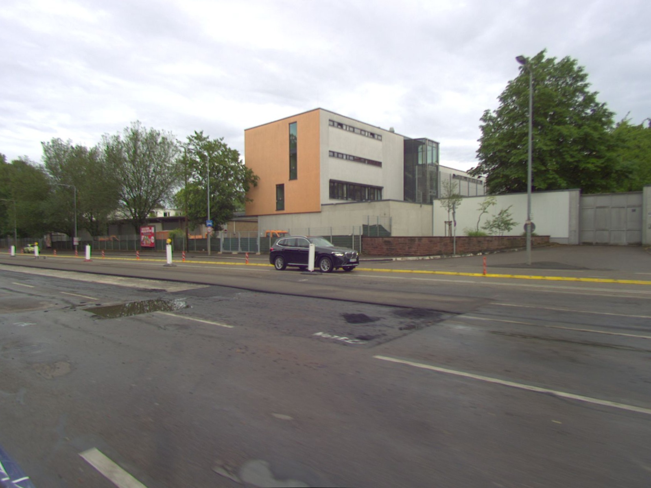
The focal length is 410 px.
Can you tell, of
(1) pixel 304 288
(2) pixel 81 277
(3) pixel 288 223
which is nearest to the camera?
(1) pixel 304 288

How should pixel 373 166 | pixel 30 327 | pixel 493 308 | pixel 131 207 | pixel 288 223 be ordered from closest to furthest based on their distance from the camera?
pixel 30 327
pixel 493 308
pixel 288 223
pixel 373 166
pixel 131 207

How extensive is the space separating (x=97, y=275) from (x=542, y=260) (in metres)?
25.6

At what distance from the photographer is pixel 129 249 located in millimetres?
56713

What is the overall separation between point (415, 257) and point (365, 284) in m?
16.7

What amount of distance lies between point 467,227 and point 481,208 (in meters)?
2.17

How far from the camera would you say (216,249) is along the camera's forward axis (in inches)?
1709

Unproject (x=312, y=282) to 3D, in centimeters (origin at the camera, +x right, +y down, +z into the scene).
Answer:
(-47, 133, 1464)

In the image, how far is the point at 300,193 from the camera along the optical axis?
139 feet

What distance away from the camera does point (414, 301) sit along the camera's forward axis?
10005 millimetres

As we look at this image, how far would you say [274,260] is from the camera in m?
19.8

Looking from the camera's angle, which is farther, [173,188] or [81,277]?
[173,188]

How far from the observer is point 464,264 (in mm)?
25478

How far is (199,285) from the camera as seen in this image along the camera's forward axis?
14599 mm

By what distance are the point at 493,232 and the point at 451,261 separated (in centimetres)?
1275

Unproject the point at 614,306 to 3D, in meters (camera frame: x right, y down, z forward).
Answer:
(6.07, 1.26, 8.79)

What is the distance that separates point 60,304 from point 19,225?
79.9m

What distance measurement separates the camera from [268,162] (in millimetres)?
45667

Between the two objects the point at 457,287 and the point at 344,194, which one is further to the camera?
the point at 344,194

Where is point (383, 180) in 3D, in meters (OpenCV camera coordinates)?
(6.97, -7.42, 49.32)

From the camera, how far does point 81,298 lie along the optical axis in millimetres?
11781

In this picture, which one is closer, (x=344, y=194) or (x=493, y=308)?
(x=493, y=308)

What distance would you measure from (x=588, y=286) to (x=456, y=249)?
17.5 metres
